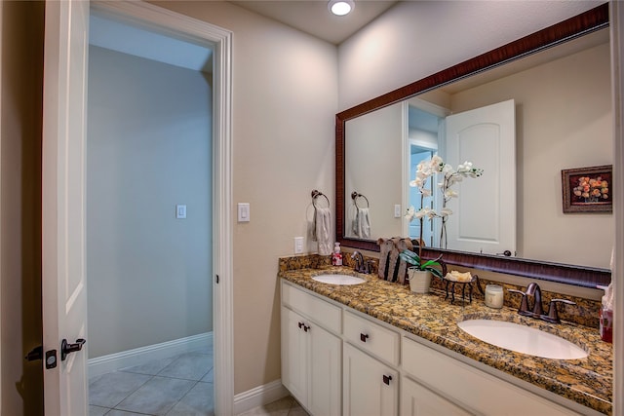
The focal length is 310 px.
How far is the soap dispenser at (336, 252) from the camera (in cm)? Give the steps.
Opposite edges: (337, 242), (337, 265)
Actual size ≈ 17.1 cm
Size in pixels = 265 − 242 = 23 px
Distance from the camera = focal length × actual size / size in pixels = 310 × 17.1 / 23 = 230.5 cm
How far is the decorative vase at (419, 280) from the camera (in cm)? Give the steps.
Opposite edges: (418, 269), (418, 293)
Actual size ≈ 12.2 cm
Size in pixels = 293 − 269 = 24 px
Distance from the camera = focal length × actual size / size in pixels = 310 × 12.2 / 24 = 157.6 cm
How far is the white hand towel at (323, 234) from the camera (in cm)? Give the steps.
Opposite edges: (321, 207), (325, 255)
Actual size ≈ 33.4 cm
Size in pixels = √((325 − 321)² + (255 − 207)²) = 48 px
Distance from the camera = focal length × actual size / size in pixels = 310 × 33.4 / 48 = 215.7 cm
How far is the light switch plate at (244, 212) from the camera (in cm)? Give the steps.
Opposite edges: (243, 202), (243, 222)
Actual size ≈ 12.2 cm
Size in pixels = 222 − 202 = 20 px
Distance from the camera = focal length × actual size / size in pixels = 310 × 12.2 / 20 = 189.1 cm
